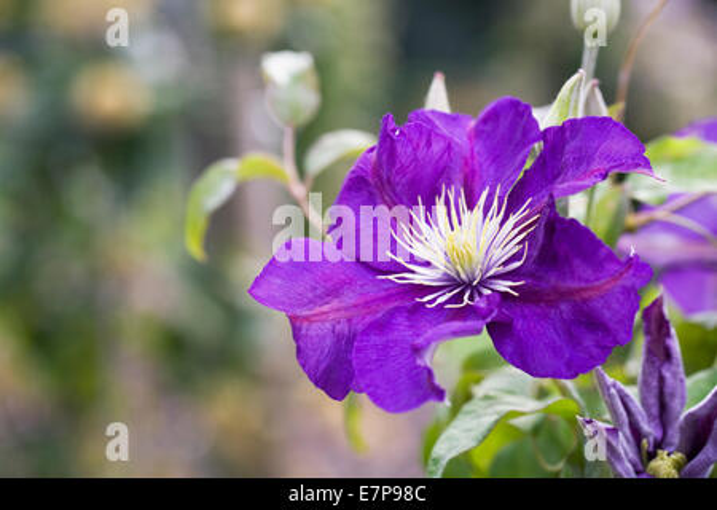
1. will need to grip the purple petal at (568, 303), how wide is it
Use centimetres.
about 4.4 centimetres
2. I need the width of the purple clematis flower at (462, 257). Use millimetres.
about 121 millimetres
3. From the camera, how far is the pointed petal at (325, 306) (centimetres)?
about 38.5 centimetres
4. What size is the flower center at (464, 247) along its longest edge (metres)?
about 0.052 metres
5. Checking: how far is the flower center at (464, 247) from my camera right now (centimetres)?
about 39.8 centimetres
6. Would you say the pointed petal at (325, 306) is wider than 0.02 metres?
yes
